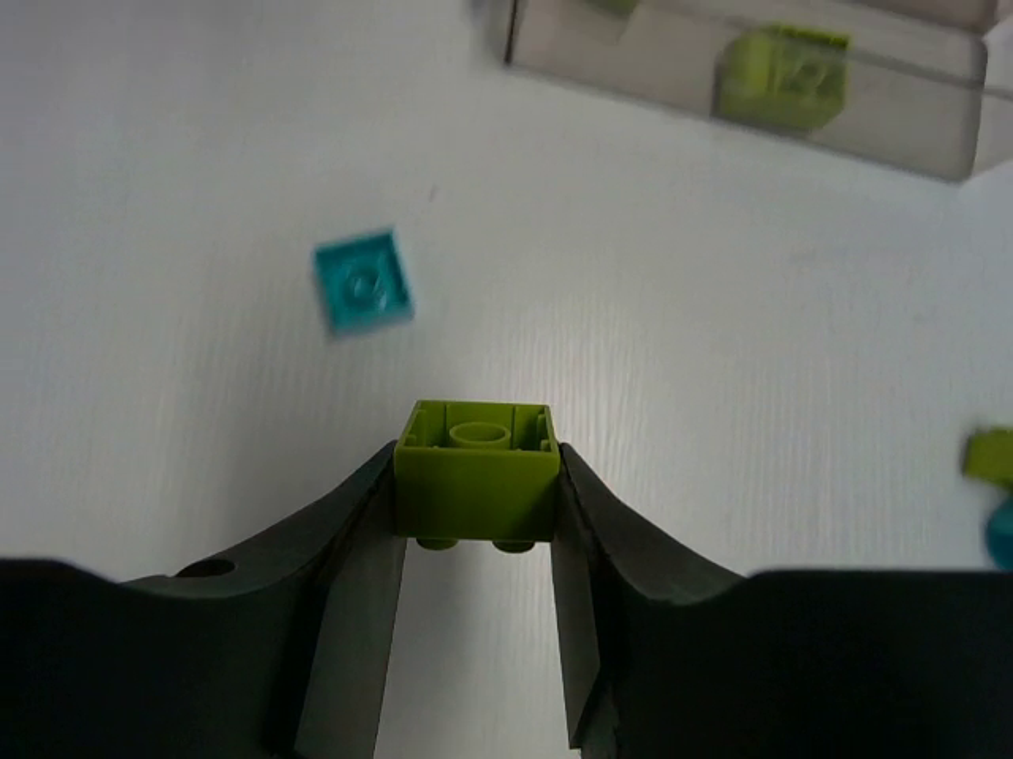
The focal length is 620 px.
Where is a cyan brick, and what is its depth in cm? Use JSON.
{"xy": [361, 285], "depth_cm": 23.9}
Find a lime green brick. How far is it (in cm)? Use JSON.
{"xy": [477, 479], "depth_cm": 12.1}
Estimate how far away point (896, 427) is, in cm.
26.9
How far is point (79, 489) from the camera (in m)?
0.238
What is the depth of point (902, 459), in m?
0.268
